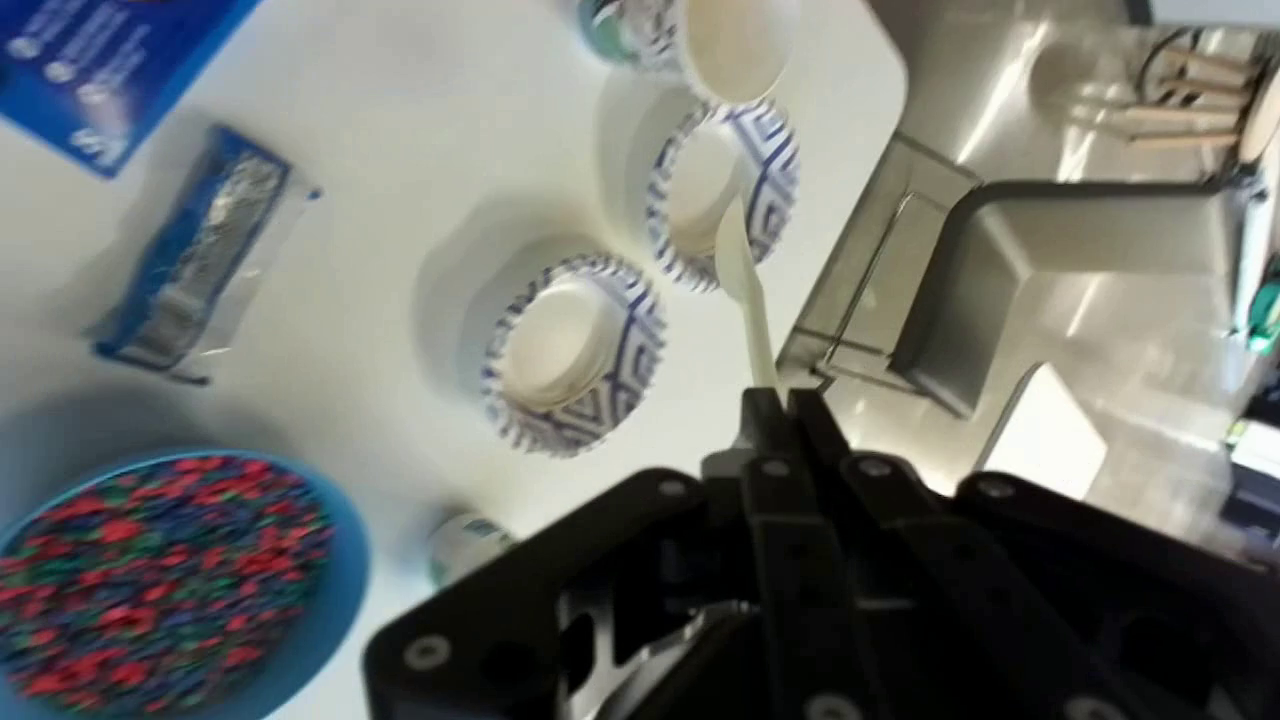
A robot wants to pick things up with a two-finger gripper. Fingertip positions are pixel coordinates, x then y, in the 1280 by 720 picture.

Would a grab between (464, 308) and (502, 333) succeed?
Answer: Yes

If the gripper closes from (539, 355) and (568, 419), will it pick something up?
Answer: No

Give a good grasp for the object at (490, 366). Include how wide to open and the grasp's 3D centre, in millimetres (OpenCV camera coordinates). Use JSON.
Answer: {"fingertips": [[476, 453], [532, 377]], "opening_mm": 63, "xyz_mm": [-96, 36, 503]}

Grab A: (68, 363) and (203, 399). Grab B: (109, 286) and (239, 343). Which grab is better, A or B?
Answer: B

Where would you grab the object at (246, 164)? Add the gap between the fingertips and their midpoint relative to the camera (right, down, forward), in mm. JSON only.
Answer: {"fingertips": [[89, 276], [272, 308]], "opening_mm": 77, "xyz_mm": [-219, -33, 351]}

